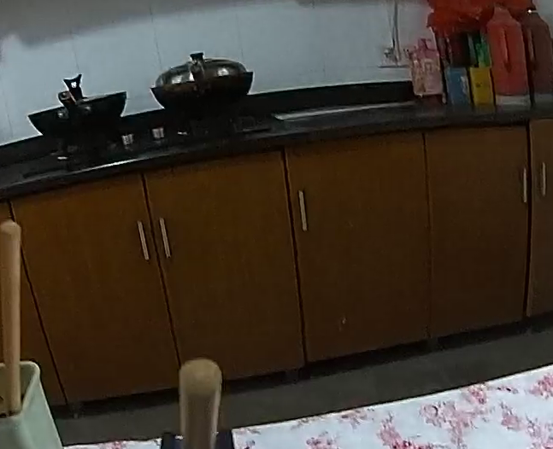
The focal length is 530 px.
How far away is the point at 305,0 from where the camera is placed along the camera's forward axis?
185.5 centimetres

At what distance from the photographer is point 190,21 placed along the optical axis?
1.80 meters

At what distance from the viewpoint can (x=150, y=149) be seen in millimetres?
1407

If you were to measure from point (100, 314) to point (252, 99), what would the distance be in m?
0.96

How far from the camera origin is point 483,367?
5.081ft

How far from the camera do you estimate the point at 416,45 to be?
190.5 cm

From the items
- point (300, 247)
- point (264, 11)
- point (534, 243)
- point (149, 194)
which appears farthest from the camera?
point (264, 11)

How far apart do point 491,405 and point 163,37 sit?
171.1 cm

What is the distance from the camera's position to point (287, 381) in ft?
5.21

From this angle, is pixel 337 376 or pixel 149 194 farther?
pixel 337 376

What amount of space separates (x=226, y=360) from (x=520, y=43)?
146.7 centimetres

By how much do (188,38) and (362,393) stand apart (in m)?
1.34

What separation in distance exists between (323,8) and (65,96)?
1.02 meters

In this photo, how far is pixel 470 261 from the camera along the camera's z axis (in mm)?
1575

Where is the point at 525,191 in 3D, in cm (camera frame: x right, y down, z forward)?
(79.5, -13.2, 155.0)

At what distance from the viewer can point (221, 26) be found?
5.982 ft

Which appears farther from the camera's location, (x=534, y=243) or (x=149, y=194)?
(x=534, y=243)

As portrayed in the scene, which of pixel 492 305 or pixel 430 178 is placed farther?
pixel 492 305

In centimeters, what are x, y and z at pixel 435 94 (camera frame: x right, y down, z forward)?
(60.8, -50.7, 190.3)

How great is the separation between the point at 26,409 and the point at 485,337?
5.736ft

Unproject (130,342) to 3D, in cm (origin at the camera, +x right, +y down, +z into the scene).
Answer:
(-42.2, 33.9, 145.3)

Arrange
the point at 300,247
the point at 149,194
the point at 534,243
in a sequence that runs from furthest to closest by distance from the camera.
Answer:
1. the point at 534,243
2. the point at 300,247
3. the point at 149,194

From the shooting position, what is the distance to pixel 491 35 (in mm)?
1654
